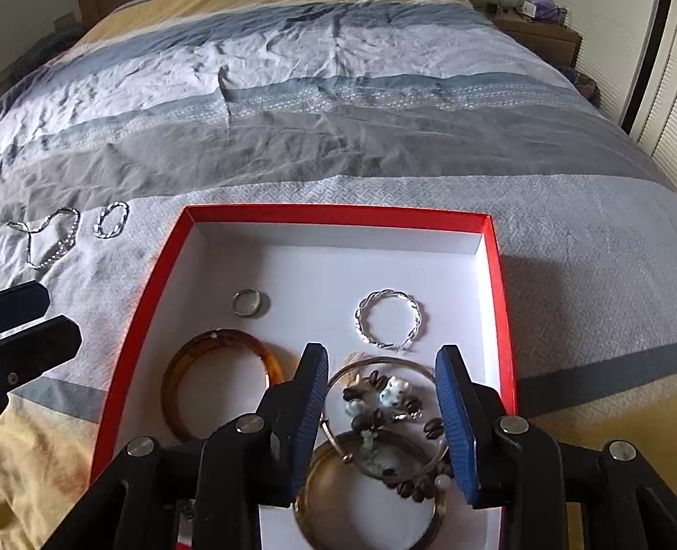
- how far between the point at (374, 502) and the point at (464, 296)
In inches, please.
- Approximately 5.2 in.
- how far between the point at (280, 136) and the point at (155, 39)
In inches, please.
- Approximately 33.3 in.
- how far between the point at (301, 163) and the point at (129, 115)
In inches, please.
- Approximately 14.5 in.
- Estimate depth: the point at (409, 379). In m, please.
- Approximately 0.193 m.
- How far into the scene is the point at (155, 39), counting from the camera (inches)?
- Approximately 31.8 in.
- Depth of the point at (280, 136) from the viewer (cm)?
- Approximately 35.2 cm.
